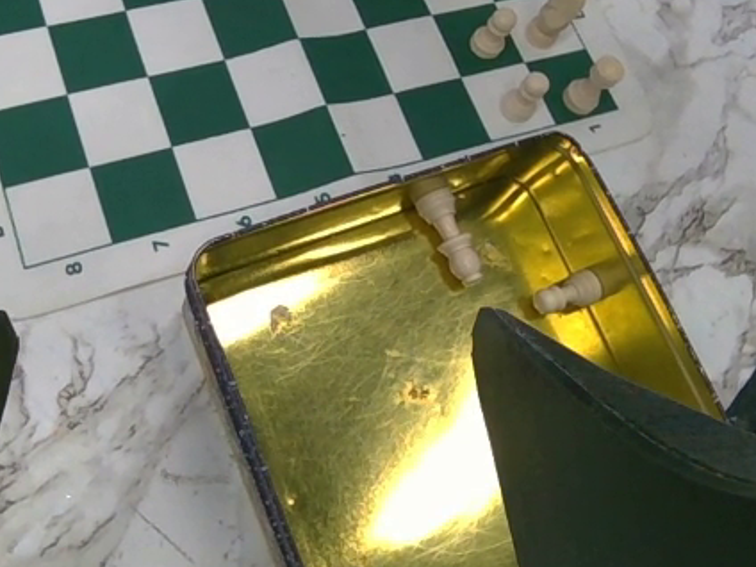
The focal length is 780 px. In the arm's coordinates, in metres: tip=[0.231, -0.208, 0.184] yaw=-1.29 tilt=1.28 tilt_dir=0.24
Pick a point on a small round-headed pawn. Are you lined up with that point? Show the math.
Small round-headed pawn: pixel (489, 40)
Where the gripper would land, going straight down: (195, 443)
Error right in the picture ≈ 0.136 m
Error up in the picture ≈ 0.192 m
Picture right, in the arm's axes = (cos(yaw), sin(yaw)) = (cos(-1.29), sin(-1.29)) = (0.277, -0.961)
Picture up, in the arm's axes = (-sin(yaw), cos(yaw)) = (0.961, 0.277)
Move = error right * picture right + error up * picture up = 0.136 * (0.277, -0.961) + 0.192 * (0.961, 0.277) = (0.222, -0.078) m
New position = tip + move = (0.231, -0.208) + (0.222, -0.078) = (0.453, -0.286) m
Length of the move = sqrt(0.222^2 + (-0.078)^2) = 0.235 m
Lined up (within 0.02 m)? 0.235 >= 0.02, so no
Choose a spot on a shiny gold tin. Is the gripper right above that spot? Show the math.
Shiny gold tin: pixel (330, 309)
Where the gripper would land, going straight down: (195, 443)
Error right in the picture ≈ 0.054 m
Error up in the picture ≈ 0.055 m
Picture right, in the arm's axes = (cos(yaw), sin(yaw)) = (cos(-1.29), sin(-1.29)) = (0.277, -0.961)
Picture up, in the arm's axes = (-sin(yaw), cos(yaw)) = (0.961, 0.277)
Move = error right * picture right + error up * picture up = 0.054 * (0.277, -0.961) + 0.055 * (0.961, 0.277) = (0.068, -0.037) m
New position = tip + move = (0.231, -0.208) + (0.068, -0.037) = (0.299, -0.245) m
Length of the move = sqrt(0.068^2 + (-0.037)^2) = 0.077 m
Lined up (within 0.02 m)? 0.077 >= 0.02, so no
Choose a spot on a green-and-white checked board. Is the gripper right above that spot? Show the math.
Green-and-white checked board: pixel (195, 27)
Where the gripper would land, going straight down: (195, 443)
Error right in the picture ≈ -0.008 m
Error up in the picture ≈ 0.190 m
Picture right, in the arm's axes = (cos(yaw), sin(yaw)) = (cos(-1.29), sin(-1.29)) = (0.277, -0.961)
Picture up, in the arm's axes = (-sin(yaw), cos(yaw)) = (0.961, 0.277)
Move = error right * picture right + error up * picture up = -0.008 * (0.277, -0.961) + 0.190 * (0.961, 0.277) = (0.180, 0.060) m
New position = tip + move = (0.231, -0.208) + (0.180, 0.060) = (0.411, -0.148) m
Length of the move = sqrt(0.180^2 + 0.060^2) = 0.190 m
Lined up (within 0.02 m)? 0.190 >= 0.02, so no
